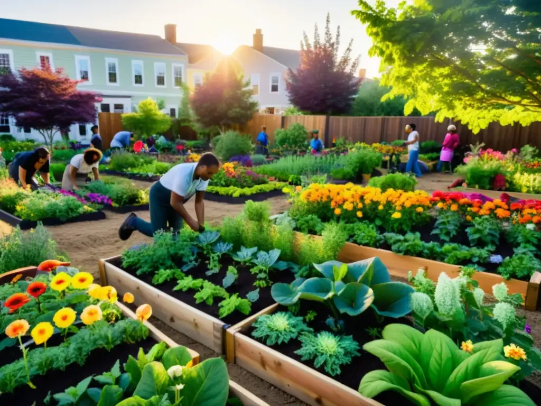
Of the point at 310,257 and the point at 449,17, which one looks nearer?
the point at 310,257

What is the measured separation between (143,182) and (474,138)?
526 inches

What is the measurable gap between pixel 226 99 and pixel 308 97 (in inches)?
301

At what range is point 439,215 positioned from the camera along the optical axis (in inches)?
215

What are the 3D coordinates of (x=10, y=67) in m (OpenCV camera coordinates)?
(-16.88, -8.78, 24.62)

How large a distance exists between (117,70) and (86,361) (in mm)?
30132

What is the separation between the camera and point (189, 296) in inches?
145

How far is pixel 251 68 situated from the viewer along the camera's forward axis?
3556 cm

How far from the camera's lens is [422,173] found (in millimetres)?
14266

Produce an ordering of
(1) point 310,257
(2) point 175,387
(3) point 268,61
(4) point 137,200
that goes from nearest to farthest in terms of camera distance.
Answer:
(2) point 175,387 → (1) point 310,257 → (4) point 137,200 → (3) point 268,61

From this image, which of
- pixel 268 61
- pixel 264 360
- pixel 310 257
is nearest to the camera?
pixel 264 360

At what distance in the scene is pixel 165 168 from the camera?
1389 centimetres

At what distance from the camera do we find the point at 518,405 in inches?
78.5

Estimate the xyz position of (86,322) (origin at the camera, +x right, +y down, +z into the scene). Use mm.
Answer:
(-1109, 718, 2281)

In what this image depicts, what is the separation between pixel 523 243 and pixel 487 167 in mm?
6563

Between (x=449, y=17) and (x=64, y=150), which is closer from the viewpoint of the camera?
(x=449, y=17)

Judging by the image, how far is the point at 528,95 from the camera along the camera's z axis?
6320 millimetres

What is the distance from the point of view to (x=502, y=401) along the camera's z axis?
204 centimetres

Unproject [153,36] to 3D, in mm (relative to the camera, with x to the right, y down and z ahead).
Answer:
(-10217, -14506, 33062)

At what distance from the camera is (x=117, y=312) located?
291 cm

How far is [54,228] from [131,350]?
5.32m

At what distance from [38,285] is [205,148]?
72.0 ft

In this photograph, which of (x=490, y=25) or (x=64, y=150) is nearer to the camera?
(x=490, y=25)
